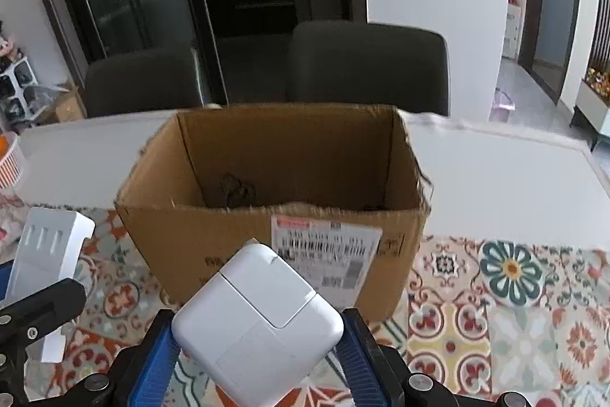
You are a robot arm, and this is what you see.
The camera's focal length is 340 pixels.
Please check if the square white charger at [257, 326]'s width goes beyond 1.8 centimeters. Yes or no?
Yes
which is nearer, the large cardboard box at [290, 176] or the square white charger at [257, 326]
I'd say the square white charger.
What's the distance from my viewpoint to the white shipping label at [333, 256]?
I'd estimate 0.248 meters.
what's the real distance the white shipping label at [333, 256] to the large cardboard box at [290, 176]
Roughly 0.161 meters in a straight line.
